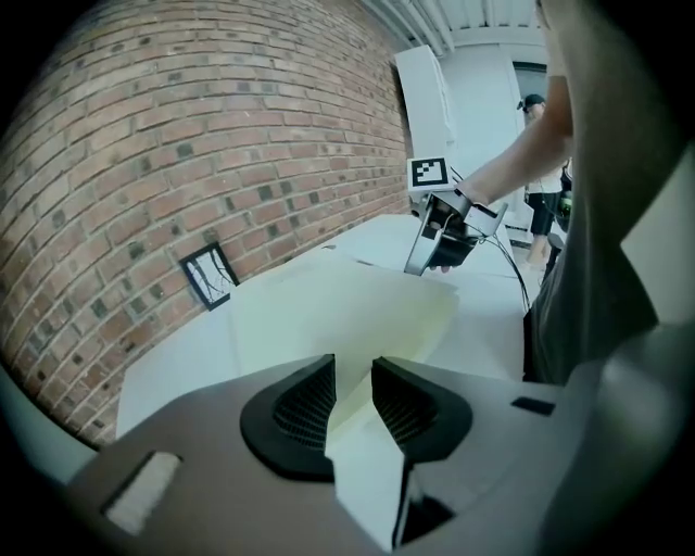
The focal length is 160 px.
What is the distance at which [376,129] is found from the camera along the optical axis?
0.743 metres

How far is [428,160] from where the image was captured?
0.664 feet

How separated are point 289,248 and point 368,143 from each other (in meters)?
0.698

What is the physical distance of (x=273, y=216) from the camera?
472 millimetres

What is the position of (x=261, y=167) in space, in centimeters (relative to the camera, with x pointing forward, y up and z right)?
(40.1, 32.0, -26.6)

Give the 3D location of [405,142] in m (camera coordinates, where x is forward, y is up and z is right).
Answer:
(1.023, 1.019, 0.421)

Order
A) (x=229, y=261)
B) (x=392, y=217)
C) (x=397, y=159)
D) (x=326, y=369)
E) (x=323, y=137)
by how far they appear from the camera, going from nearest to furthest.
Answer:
(x=326, y=369)
(x=229, y=261)
(x=323, y=137)
(x=392, y=217)
(x=397, y=159)

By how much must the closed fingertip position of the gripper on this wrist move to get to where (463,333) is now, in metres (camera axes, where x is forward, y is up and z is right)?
(0.088, -0.029, 0.151)

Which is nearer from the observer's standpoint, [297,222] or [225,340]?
[225,340]

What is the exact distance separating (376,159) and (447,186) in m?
0.810

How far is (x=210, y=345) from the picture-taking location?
25.5cm

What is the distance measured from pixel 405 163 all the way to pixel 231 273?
132.4 cm

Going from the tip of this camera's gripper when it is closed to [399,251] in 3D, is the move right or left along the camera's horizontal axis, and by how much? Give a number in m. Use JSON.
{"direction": "right", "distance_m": 0.130}

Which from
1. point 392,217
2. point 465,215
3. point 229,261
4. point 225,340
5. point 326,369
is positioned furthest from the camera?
point 392,217

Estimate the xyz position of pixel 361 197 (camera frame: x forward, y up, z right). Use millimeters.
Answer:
(773, 392, 52)

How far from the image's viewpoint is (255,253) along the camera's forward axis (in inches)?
17.97

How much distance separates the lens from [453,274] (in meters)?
0.318

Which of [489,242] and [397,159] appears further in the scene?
[397,159]

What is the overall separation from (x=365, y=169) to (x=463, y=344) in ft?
2.807

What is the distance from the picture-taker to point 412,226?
631 millimetres

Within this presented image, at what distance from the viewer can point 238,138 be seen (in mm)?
321

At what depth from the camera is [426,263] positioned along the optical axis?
0.223 metres

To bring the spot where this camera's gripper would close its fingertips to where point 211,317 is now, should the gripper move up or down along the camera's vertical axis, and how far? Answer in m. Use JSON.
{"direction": "down", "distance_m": 0.053}

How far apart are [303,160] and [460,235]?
0.552 m

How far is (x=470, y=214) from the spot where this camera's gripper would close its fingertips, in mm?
232

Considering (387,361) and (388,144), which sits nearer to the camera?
(387,361)

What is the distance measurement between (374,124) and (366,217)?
21.82 inches
